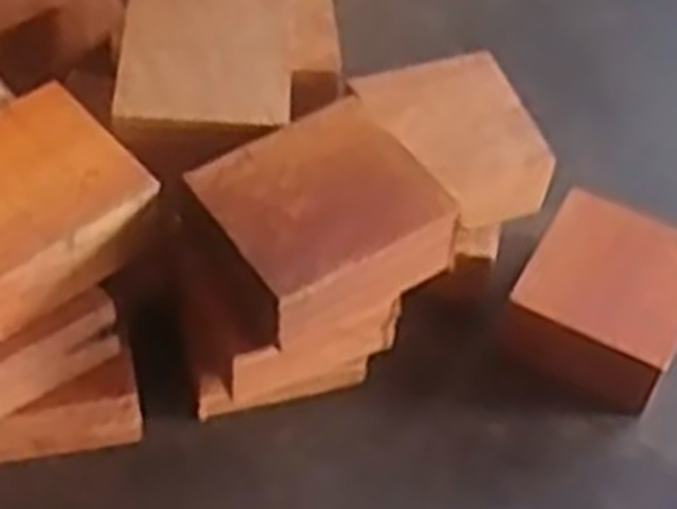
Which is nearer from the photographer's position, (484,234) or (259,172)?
(259,172)

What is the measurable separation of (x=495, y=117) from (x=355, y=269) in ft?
0.336

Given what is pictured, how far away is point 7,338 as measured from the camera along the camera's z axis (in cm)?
35.9

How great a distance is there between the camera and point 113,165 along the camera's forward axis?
1.203ft

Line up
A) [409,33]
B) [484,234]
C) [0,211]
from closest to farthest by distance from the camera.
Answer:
[0,211] < [484,234] < [409,33]

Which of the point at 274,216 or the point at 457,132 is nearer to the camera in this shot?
the point at 274,216

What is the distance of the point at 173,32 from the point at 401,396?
0.467ft

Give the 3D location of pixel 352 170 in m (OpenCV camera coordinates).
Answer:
(0.004, -0.025, 0.373)

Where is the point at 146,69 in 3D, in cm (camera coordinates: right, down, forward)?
(-6.0, -5.8, 39.6)

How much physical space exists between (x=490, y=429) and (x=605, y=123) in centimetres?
15.4

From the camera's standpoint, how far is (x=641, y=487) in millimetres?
410

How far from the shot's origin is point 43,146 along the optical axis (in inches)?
14.63

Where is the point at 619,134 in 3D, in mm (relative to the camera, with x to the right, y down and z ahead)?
(111, -48, 509)

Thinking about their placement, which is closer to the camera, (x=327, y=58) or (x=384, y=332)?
(x=384, y=332)

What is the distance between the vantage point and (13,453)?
39.4 cm

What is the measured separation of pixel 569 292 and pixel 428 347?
2.06 inches

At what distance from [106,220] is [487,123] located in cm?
14.0

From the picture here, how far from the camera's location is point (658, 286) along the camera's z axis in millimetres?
428

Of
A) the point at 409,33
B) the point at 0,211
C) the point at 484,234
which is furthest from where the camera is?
the point at 409,33

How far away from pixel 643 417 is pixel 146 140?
18.9cm

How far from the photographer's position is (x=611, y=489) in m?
0.410

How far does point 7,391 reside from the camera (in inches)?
14.43

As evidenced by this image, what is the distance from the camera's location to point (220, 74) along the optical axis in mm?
397
